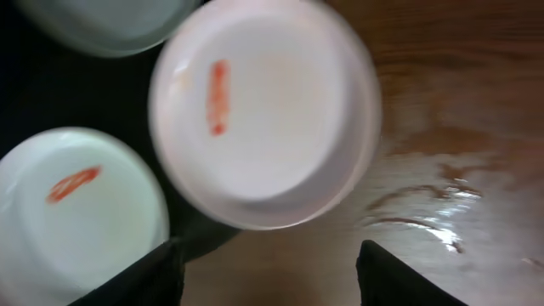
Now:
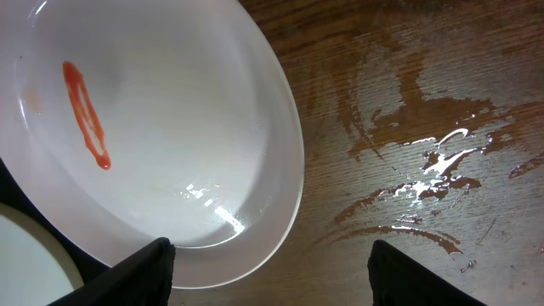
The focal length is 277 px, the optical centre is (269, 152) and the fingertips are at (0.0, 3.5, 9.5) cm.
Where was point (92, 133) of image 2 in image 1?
[215, 110]
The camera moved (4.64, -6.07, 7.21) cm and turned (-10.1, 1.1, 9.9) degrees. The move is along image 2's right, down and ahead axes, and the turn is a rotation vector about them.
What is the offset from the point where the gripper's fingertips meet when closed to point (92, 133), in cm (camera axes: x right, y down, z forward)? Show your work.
Same point in image 1: (215, 110)
Lens distortion: small
Corrected for the turn = (215, 110) rotated by (10.1, -1.1, -9.9) degrees = (196, 69)
Shift in x = 196 − 92 = 104 px
Pixels from centre = 196 − 269 = -73 px
Depth = (focal length × move right − pixels from centre × move ahead) ÷ shift = (277 × 4.64 − (-73) × 7.21) ÷ 104 = (1285.28 − (-526.33)) ÷ 104 = 1811.61 ÷ 104 = 17.4 cm
Right of the camera = (x − centre x) × depth ÷ focal length = (92 − 269) × 17.4 ÷ 277 = -11.1 cm
Down from the camera = (y − centre y) × depth ÷ focal length = (133 − 152) × 17.4 ÷ 277 = -1.2 cm
From the fingertips = (right, down, depth) − fingertips = (-11.1, -1.2, 17.4) − (0.0, 3.5, 9.5) = (-11.1, -4.7, 7.9) cm
Between the fingers? no
